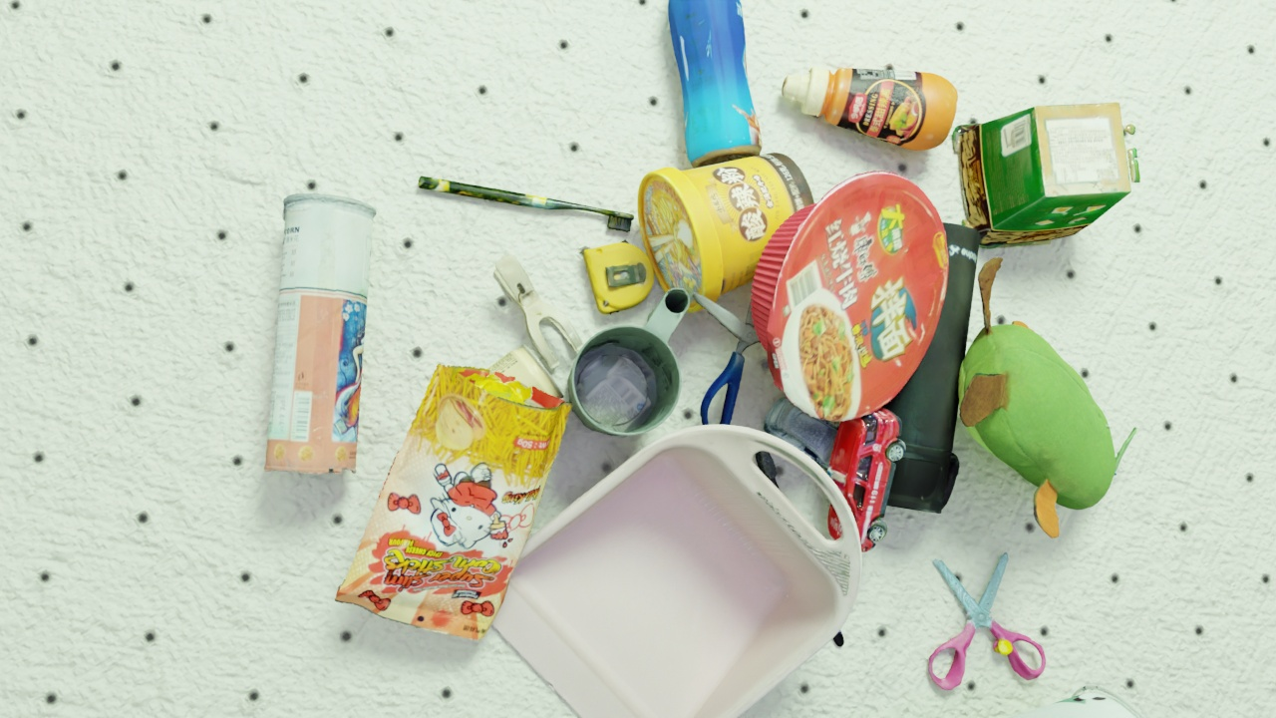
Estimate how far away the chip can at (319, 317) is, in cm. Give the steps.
Opposite edges: (328, 195), (307, 473)
True size across the view ≈ 22.0 cm
Size in pixels = √((328 - 307)² + (473 - 195)²) = 279 px
Focal length ≈ 910 px
Distance = focal length × true size / size in pixels = 910 × 22.0 / 279 = 71.8 cm
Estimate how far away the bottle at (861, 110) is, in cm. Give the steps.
Opposite edges: (782, 96), (955, 113)
True size across the view ≈ 15.4 cm
Size in pixels = √((955 - 782)² + (113 - 96)²) = 174 px
Distance = focal length × true size / size in pixels = 910 × 15.4 / 174 = 80.5 cm
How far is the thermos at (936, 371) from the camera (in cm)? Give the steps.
Opposite edges: (945, 224), (918, 511)
True size across the view ≈ 25.0 cm
Size in pixels = √((945 - 918)² + (511 - 224)²) = 288 px
Distance = focal length × true size / size in pixels = 910 × 25.0 / 288 = 79.0 cm
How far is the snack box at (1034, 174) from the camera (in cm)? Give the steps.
Opposite edges: (958, 175), (1140, 175)
True size across the view ≈ 15.8 cm
Size in pixels = 1140 - 958 = 182 px
Distance = focal length × true size / size in pixels = 910 × 15.8 / 182 = 79.0 cm
